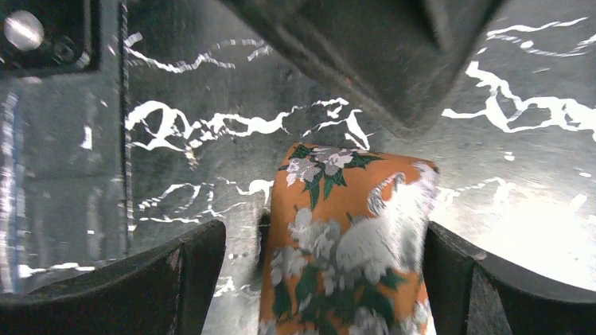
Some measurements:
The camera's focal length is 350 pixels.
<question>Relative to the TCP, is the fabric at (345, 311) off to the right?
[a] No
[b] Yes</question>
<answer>[b]</answer>
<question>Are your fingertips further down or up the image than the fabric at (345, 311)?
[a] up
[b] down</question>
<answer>[a]</answer>
